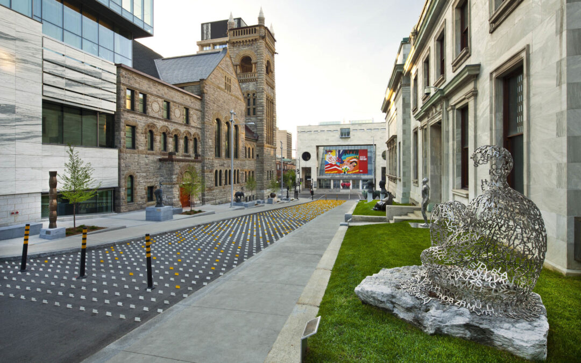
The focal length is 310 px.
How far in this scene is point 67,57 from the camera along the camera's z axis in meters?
20.3

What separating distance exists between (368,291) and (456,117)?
1039 cm

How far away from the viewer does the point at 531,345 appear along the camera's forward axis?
143 inches

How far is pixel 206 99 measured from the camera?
35844mm

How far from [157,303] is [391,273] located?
505 centimetres

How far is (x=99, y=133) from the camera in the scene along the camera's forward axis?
933 inches

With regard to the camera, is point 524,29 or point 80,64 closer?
point 524,29

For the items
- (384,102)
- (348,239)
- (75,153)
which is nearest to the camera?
(348,239)

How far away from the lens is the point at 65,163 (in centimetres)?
1931

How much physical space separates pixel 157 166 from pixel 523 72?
2783 centimetres

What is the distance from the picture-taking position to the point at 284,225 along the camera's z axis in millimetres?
19125

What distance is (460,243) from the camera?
15.2 ft

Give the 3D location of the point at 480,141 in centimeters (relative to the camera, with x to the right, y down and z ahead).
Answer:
(633, -133, 1025)

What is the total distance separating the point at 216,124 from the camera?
39188 millimetres

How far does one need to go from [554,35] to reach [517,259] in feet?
16.3

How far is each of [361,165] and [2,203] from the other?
7114 cm

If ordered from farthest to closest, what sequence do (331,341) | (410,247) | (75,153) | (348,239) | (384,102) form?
(384,102) → (75,153) → (348,239) → (410,247) → (331,341)

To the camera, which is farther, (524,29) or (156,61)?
(156,61)

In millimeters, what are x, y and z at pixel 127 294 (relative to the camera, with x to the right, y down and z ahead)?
(-3867, 2676, 7273)

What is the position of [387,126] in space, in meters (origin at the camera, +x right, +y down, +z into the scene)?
(12.68, -7.20, 40.31)

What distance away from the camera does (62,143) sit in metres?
20.8

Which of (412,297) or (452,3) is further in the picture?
(452,3)

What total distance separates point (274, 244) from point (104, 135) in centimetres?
1942
